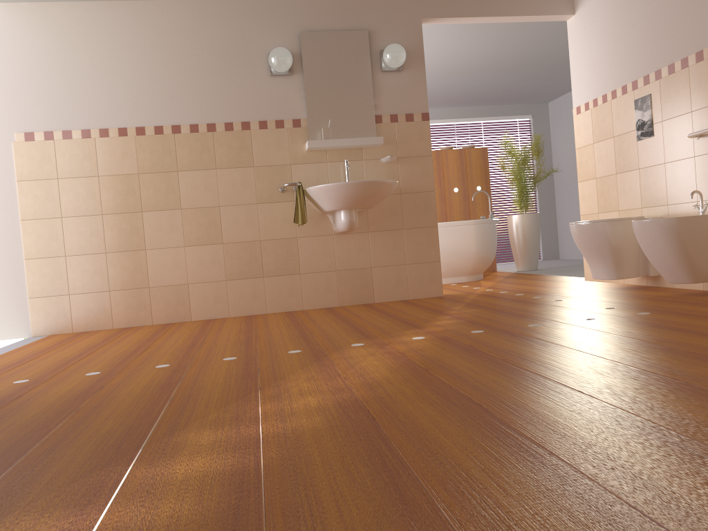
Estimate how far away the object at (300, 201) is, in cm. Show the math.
Endpoints: (300, 182), (300, 225)
Physical span ≈ 30.3 cm
Span in pixels = 225 − 182 = 43 px
Focal length ≈ 610 px
Distance = focal length × physical span / span in pixels = 610 × 30.3 / 43 = 429.8 cm
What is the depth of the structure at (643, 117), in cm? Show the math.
Endpoints: (642, 96), (645, 138)
Physical span ≈ 28.0 cm
Span in pixels = √((645 − 642)² + (138 − 96)²) = 42 px
Distance = focal length × physical span / span in pixels = 610 × 28.0 / 42 = 406.7 cm
